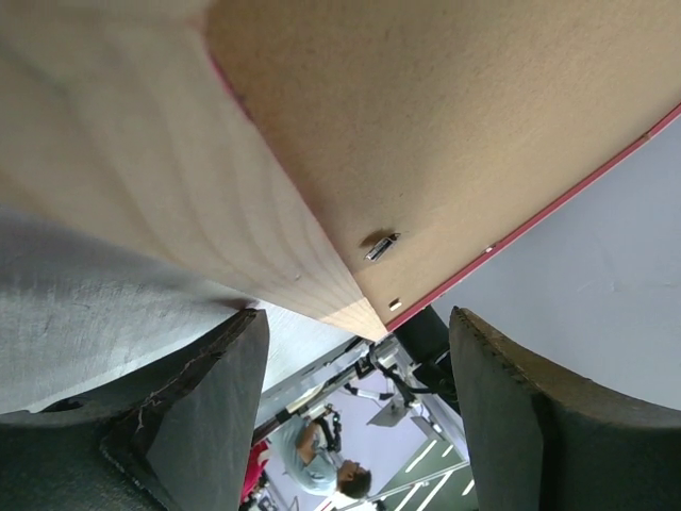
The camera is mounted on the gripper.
camera to pixel (492, 207) distance pls
(in inches) Just the number.
8.2
What distance separates pixel (210, 476) from pixel (646, 380) (inches)? Just the number.
33.0
Which object lies further away from the lens, pixel (210, 476) or pixel (238, 478)?
pixel (238, 478)
